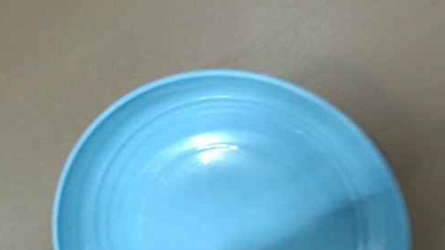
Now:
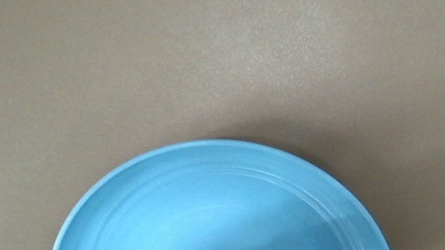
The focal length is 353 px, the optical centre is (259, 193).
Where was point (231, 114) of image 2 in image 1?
[207, 52]
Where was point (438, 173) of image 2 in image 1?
[435, 81]
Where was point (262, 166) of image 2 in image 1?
[242, 97]
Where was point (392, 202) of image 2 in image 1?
[389, 120]
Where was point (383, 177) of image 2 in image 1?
[375, 95]
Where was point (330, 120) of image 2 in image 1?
[308, 41]
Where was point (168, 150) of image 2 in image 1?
[144, 91]
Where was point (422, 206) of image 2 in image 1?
[424, 120]
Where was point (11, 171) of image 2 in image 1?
[14, 144]
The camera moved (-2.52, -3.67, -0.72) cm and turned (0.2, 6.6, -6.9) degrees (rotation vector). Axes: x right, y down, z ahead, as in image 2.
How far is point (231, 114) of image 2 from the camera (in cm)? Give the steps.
Same point in image 1: (207, 52)
Lens distortion: small
Without the rotation = (207, 52) rotated by (-0.2, -6.6, 6.9) degrees = (183, 43)
Disparity in y = 43 - 114 = -71 px
Pixels from centre = 43 - 193 = -150 px
Depth = (focal length × move down - pixels from centre × move ahead) / disparity = (353 × (-3.67) - (-150) × (-0.72)) / (-71) = (-1295.51 - 108) / (-71) = -1403.51 / (-71) = 19.8 cm
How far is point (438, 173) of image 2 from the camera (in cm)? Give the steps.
Same point in image 1: (435, 81)
Lens distortion: small
Without the rotation = (435, 81) rotated by (-0.2, -6.6, 6.9) degrees = (398, 106)
Disparity in y = 106 - 173 = -67 px
Pixels from centre = 106 - 193 = -87 px
Depth = (focal length × move down - pixels from centre × move ahead) / disparity = (353 × (-3.67) - (-87) × (-0.72)) / (-67) = (-1295.51 - 62.64) / (-67) = -1358.15 / (-67) = 20.3 cm
